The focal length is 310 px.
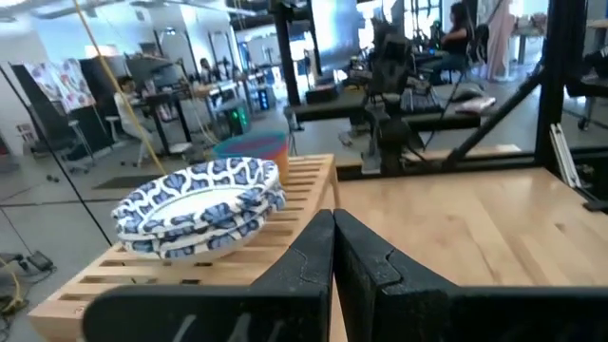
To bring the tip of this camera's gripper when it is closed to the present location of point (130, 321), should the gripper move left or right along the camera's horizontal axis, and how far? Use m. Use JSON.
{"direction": "left", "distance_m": 0.030}

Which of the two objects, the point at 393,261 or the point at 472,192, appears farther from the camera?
the point at 472,192

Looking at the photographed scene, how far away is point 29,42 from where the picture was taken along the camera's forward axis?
3.952 meters

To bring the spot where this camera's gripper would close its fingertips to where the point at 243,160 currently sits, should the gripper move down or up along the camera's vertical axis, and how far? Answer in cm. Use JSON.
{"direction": "up", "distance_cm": 3.7}

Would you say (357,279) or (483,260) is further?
(483,260)

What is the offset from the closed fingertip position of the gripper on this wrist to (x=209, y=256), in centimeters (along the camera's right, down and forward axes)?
(-10.4, 6.0, 18.7)

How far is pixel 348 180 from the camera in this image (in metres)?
0.853

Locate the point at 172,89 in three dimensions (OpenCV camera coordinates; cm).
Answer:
(-165.5, -103.9, 377.6)

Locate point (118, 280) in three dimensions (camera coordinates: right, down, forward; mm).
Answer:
(-198, 112, 320)

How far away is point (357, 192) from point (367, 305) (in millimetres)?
723

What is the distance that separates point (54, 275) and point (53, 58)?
341.0cm

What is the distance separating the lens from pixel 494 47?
13.340 ft

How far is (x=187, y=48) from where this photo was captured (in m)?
4.471

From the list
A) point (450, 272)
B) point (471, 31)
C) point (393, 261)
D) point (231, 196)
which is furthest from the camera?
point (471, 31)

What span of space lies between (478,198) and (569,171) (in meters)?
0.194

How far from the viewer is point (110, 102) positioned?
4148mm

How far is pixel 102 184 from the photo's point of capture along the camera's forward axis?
11.796ft

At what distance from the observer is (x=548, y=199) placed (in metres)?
0.611

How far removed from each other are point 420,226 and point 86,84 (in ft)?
16.012

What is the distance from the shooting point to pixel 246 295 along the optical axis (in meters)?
0.034

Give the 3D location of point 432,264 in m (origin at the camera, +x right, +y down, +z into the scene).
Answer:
(0.208, 0.149, 0.504)

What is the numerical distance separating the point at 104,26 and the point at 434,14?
439.4cm

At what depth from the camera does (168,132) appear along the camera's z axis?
3830mm

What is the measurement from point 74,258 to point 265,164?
2604mm

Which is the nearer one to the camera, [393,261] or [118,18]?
[393,261]

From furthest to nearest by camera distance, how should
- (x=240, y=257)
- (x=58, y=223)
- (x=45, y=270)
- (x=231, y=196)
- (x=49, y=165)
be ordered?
(x=49, y=165)
(x=58, y=223)
(x=45, y=270)
(x=231, y=196)
(x=240, y=257)

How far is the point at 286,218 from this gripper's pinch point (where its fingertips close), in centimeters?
28.8
